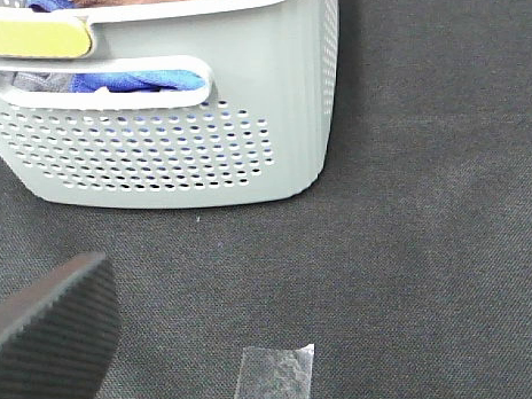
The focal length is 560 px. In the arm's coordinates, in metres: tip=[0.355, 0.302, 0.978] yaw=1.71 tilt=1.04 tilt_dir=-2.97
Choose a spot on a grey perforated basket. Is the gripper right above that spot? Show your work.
Grey perforated basket: at (184, 134)
Going straight down, the gripper lands: below the picture
Error right in the picture ≈ -0.100 m
Error up in the picture ≈ 0.171 m
Picture right, in the arm's axes = (cos(yaw), sin(yaw)) = (cos(1.71), sin(1.71)) = (-0.139, 0.990)
Picture up, in the arm's axes = (-sin(yaw), cos(yaw)) = (-0.990, -0.139)
Move = error right × picture right + error up × picture up = -0.100 × (-0.139, 0.990) + 0.171 × (-0.990, -0.139) = (-0.155, -0.123) m
New position = tip + move = (0.355, 0.302) + (-0.155, -0.123) = (0.200, 0.179) m
Length of the move = √((-0.155)² + (-0.123)²) = 0.198 m
Lined up (within 0.02 m)? 0.198 ≥ 0.02, so no
